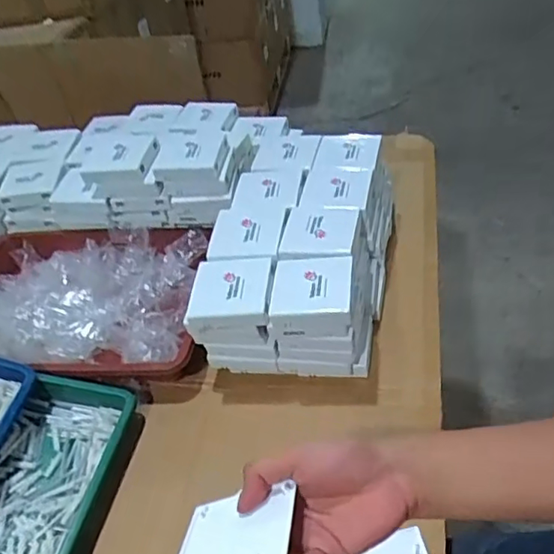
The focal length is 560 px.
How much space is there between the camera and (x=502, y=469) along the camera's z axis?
0.38 meters

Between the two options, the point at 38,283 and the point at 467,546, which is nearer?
the point at 467,546

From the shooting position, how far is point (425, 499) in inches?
14.93

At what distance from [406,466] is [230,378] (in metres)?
0.34

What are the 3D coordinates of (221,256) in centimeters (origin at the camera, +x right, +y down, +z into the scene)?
(-6.2, -2.0, 67.7)

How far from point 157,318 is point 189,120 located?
36.5cm

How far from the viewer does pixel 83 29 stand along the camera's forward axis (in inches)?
57.57

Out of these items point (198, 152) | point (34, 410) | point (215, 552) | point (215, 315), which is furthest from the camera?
point (198, 152)

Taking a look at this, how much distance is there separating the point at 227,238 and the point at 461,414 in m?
0.97

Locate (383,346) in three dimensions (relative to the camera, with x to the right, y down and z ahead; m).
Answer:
(0.133, 0.088, 0.680)

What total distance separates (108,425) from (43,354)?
13.6 centimetres

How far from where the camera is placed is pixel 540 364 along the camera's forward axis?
1.41m

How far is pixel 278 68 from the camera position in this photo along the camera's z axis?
255.6cm

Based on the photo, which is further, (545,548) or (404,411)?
(404,411)

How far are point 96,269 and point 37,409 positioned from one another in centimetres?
21.7

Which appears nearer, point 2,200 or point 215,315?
point 215,315

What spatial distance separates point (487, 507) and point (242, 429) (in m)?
0.32

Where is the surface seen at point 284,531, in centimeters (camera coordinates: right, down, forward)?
(0.5, 17.3, 36.2)

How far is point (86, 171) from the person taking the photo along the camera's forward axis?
83.1 cm

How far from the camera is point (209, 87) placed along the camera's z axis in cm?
241.6

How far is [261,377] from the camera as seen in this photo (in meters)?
0.68

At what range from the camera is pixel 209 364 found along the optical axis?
68.7 cm

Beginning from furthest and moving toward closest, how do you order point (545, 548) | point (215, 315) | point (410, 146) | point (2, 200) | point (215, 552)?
point (410, 146) → point (2, 200) → point (215, 315) → point (545, 548) → point (215, 552)
